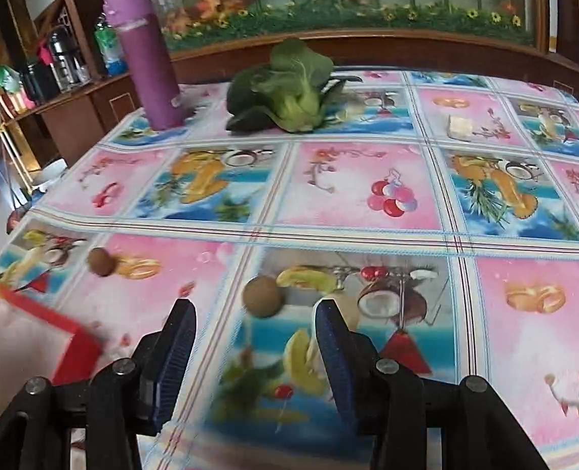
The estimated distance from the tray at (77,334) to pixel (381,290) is 18.0 cm.
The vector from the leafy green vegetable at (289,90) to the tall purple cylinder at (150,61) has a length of 21.3 cm.
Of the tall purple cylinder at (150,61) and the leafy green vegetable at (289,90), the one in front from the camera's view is the leafy green vegetable.
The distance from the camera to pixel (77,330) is 14.2 cm.
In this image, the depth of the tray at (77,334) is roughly 14.3 cm.
